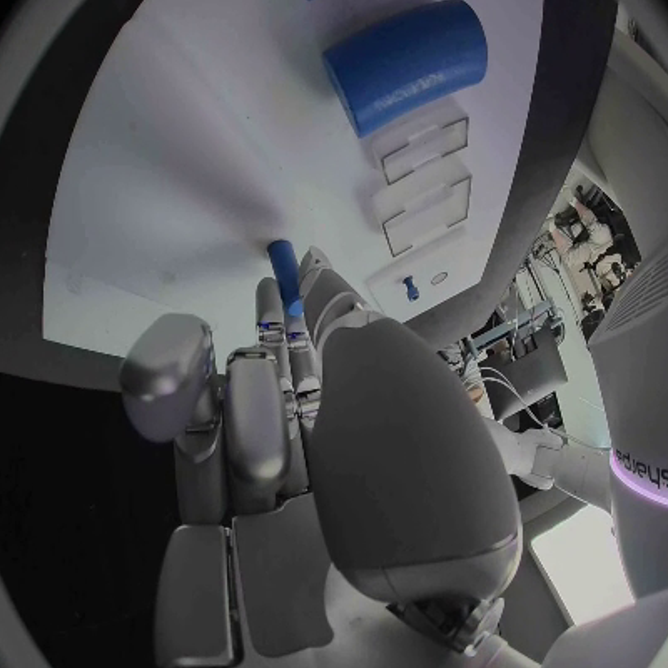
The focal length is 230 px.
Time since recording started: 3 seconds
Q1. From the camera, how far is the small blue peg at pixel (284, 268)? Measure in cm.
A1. Somewhere near 13.1 centimeters.

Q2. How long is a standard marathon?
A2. About 42.2 kilometres

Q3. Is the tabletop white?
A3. Yes, the tabletop is white.

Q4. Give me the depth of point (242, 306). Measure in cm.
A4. 18.3 centimeters.

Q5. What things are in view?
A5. A robot hand, a large blue cylinder, a thin blue cylinder, a small blue piece, clear frame-like pieces and a white table.

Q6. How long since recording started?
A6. 3 seconds

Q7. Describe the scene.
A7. A grey and silver robot hand reaches over a white table, with a thin blue cylinder at its fingertips. A larger blue cylinder, two clear frame-like pieces and a small blue piece are also on the table. Cables and other equipment are visible off to the right.

